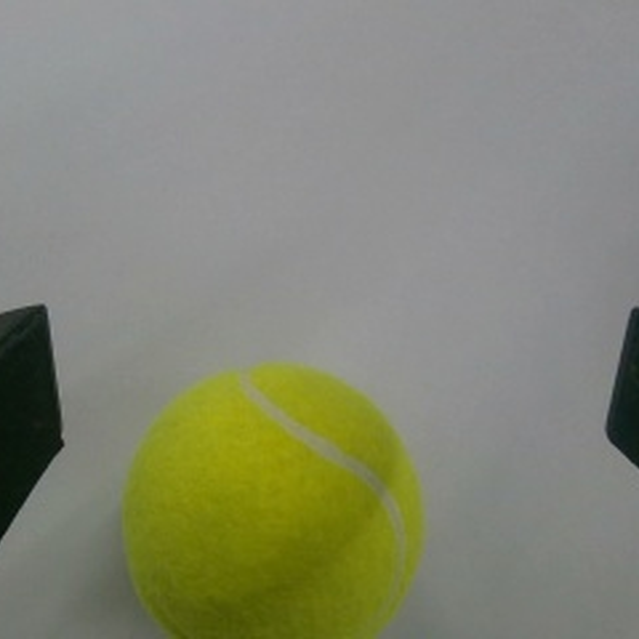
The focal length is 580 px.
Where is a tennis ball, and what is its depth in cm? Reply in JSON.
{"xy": [272, 504], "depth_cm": 10.4}
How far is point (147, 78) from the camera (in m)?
0.219
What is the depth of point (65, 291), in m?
0.179
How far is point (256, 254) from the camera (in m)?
0.199
